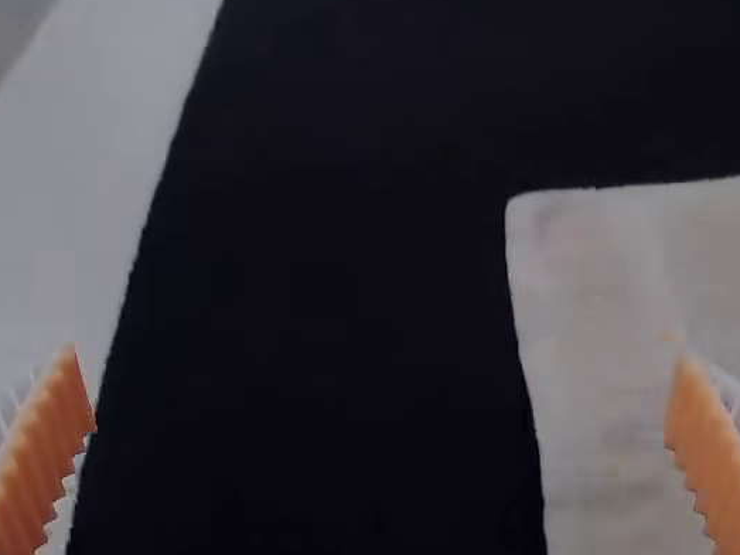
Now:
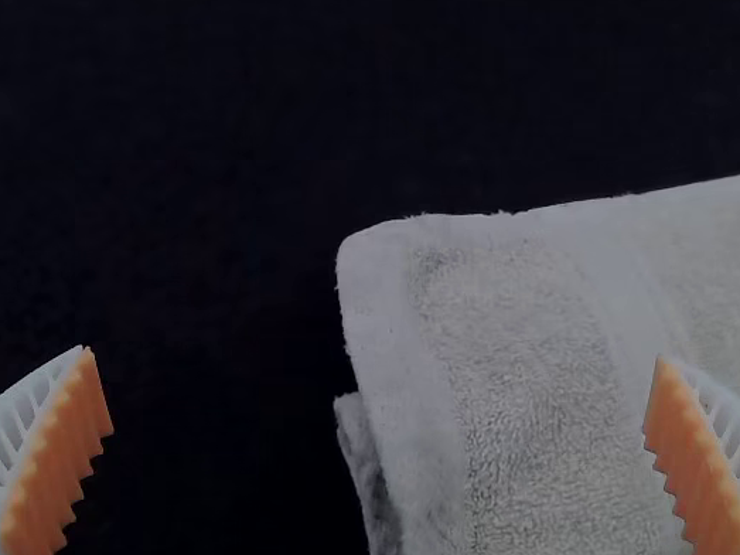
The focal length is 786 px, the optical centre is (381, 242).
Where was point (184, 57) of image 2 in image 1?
[455, 347]
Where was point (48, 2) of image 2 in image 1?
[345, 289]
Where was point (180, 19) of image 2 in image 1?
[450, 315]
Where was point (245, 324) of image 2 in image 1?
[493, 536]
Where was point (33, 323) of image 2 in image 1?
[347, 529]
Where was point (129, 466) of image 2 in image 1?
out of view
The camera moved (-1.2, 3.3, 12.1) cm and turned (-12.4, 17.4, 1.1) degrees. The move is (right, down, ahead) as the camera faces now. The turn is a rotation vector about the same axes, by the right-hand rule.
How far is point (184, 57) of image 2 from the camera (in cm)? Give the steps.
Match in image 1: (455, 347)
Lens distortion: too large to triangulate
Depth by eye: about 25.8 cm
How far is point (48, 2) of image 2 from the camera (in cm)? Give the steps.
Match in image 1: (345, 289)
Lens distortion: too large to triangulate
Depth by eye: about 27.2 cm
